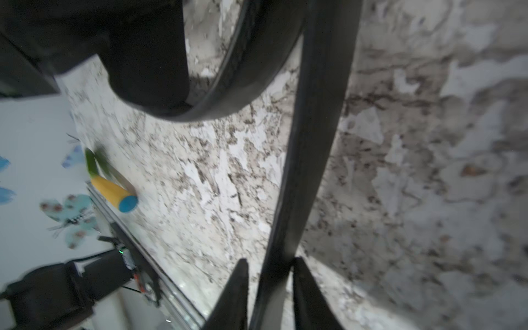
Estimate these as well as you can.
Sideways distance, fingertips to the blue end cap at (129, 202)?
197 mm left

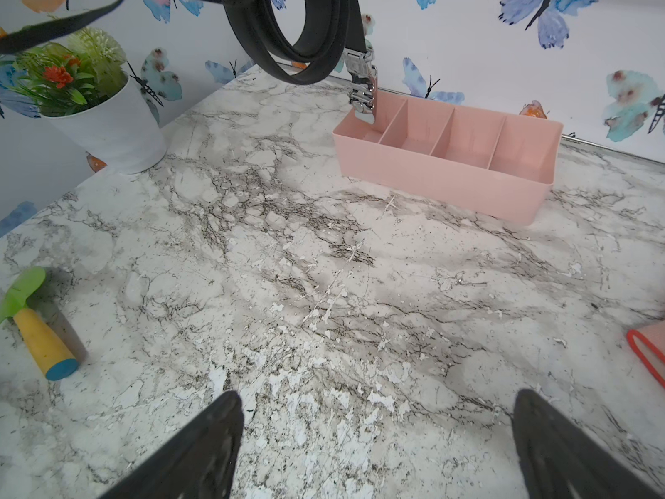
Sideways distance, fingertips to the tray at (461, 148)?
137 mm right

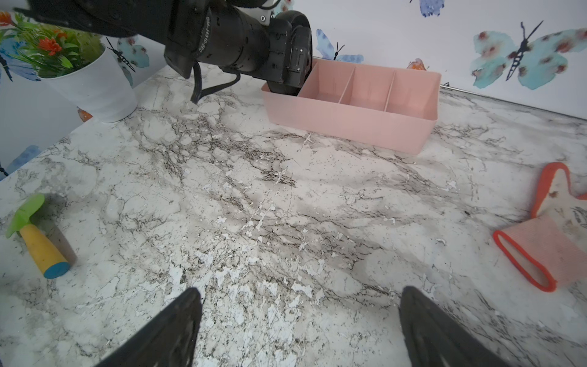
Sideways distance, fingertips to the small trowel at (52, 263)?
340 mm left

